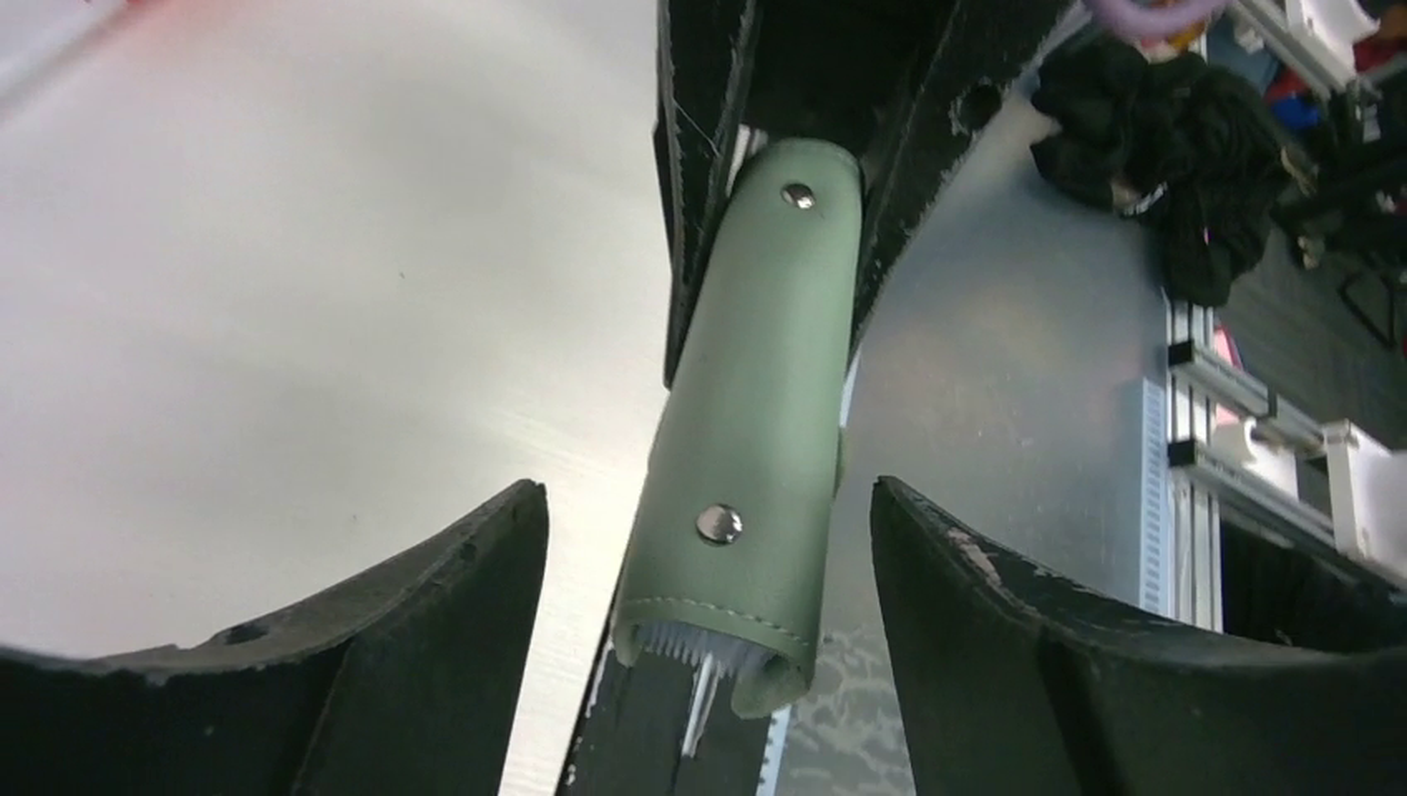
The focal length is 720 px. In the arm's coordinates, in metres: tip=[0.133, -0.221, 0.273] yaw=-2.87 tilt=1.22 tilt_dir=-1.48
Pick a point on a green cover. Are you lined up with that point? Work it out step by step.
Green cover: at (745, 455)
Going straight down, the gripper lands at: (706, 489)
Error right in the picture ≈ -0.009 m (measured in the arm's xy plane; from this camera angle, the point appears right of the landing spot)
Error up in the picture ≈ 0.000 m
Picture right, in the arm's axes = (cos(yaw), sin(yaw)) = (cos(-2.87), sin(-2.87)) = (-0.963, -0.268)
Picture up, in the arm's axes = (-sin(yaw), cos(yaw)) = (0.268, -0.963)
Move = error right × picture right + error up × picture up = -0.009 × (-0.963, -0.268) + 0.000 × (0.268, -0.963) = (0.009, 0.002) m
Target = tip + move = (0.133, -0.221) + (0.009, 0.002) = (0.142, -0.219) m
Length of the move = √(0.009² + 0.002²) = 0.009 m
Lined up (within 0.02 m)? 0.009 < 0.02, so yes
